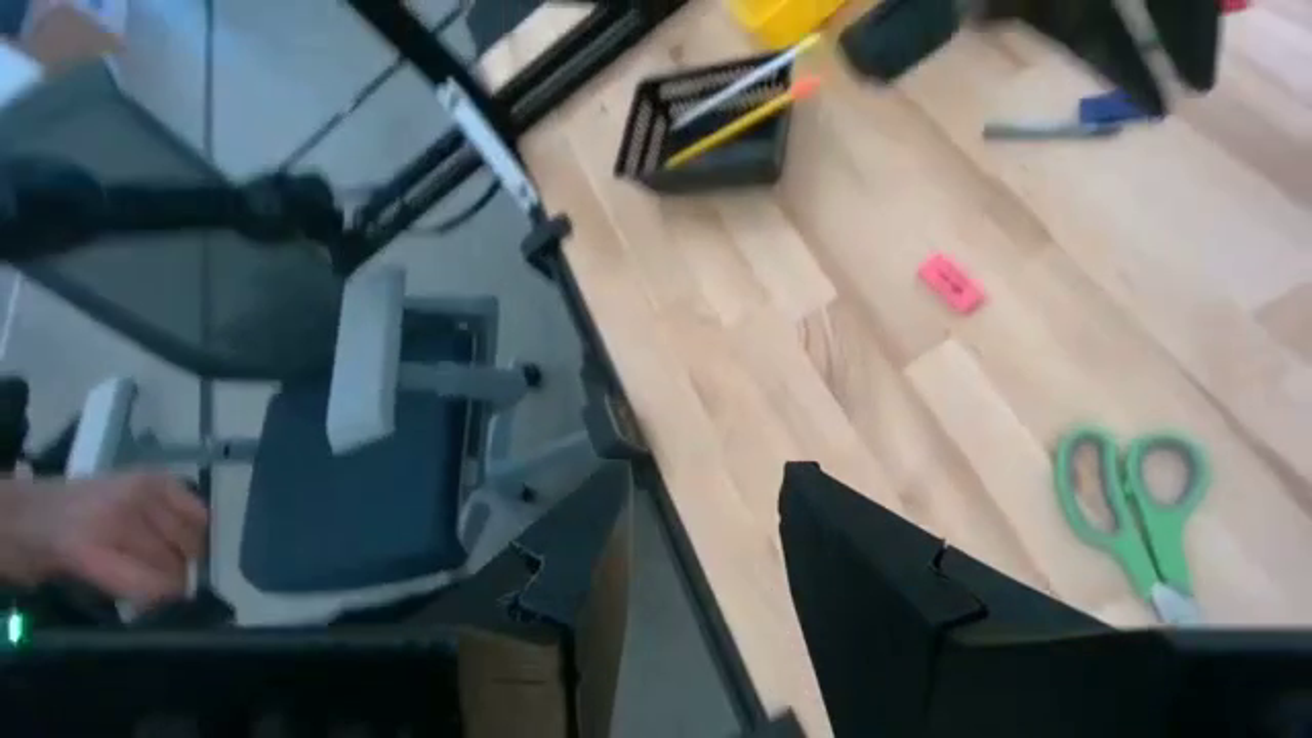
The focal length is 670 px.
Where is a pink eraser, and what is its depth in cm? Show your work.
Location: (939, 273)
Opposite edges: (928, 261), (974, 307)
Apparent size = sqrt((974 - 928)^2 + (307 - 261)^2) = 65 px
Physical size ≈ 4.9 cm
Distance from the camera = focal length * physical size / apparent size = 670 * 4.9 / 65 = 50.5 cm
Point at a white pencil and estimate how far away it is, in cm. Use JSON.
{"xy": [790, 54], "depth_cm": 55.4}
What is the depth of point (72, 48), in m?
4.41
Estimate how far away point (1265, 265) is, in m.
0.40
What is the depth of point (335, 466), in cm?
121.9
